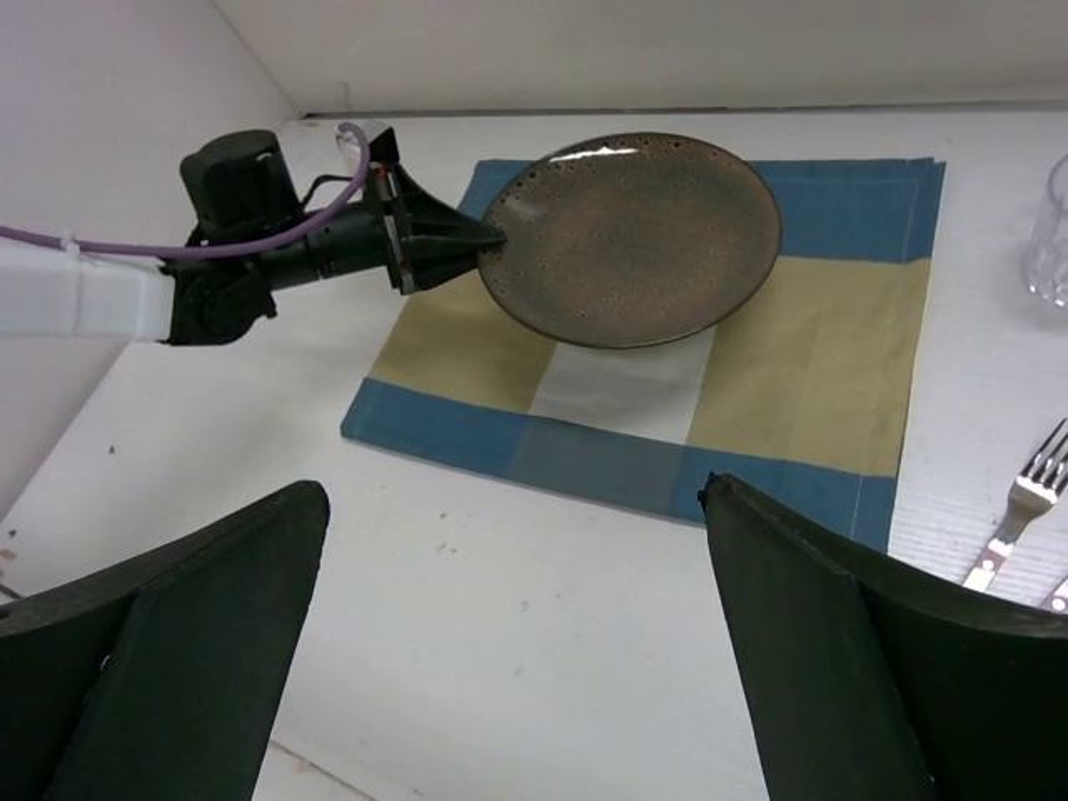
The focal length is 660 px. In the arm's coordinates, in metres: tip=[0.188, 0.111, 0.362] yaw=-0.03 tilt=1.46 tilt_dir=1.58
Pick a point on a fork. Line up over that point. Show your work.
Fork: at (1037, 491)
Where the gripper would land: (697, 711)
Gap right in the picture ≈ 0.233 m
Gap up in the picture ≈ 0.116 m
Picture right, in the arm's axes = (cos(yaw), sin(yaw)) = (cos(-0.03), sin(-0.03)) = (1.000, -0.030)
Picture up, in the arm's axes = (-sin(yaw), cos(yaw)) = (0.030, 1.000)
Move = gap right × picture right + gap up × picture up = 0.233 × (1.000, -0.030) + 0.116 × (0.030, 1.000) = (0.236, 0.109) m
New position = tip + move = (0.188, 0.111) + (0.236, 0.109) = (0.424, 0.220) m
Length of the move = √(0.236² + 0.109²) = 0.260 m
Already lined up (within 0.02 m)? 0.260 ≥ 0.02, so no
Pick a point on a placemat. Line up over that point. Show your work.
Placemat: at (785, 399)
Where the gripper would land: (697, 711)
Gap right in the picture ≈ 0.096 m
Gap up in the picture ≈ 0.213 m
Picture right, in the arm's axes = (cos(yaw), sin(yaw)) = (cos(-0.03), sin(-0.03)) = (1.000, -0.030)
Picture up, in the arm's axes = (-sin(yaw), cos(yaw)) = (0.030, 1.000)
Move = gap right × picture right + gap up × picture up = 0.096 × (1.000, -0.030) + 0.213 × (0.030, 1.000) = (0.102, 0.210) m
New position = tip + move = (0.188, 0.111) + (0.102, 0.210) = (0.290, 0.321) m
Length of the move = √(0.102² + 0.210²) = 0.233 m
Already lined up (within 0.02 m)? 0.233 ≥ 0.02, so no
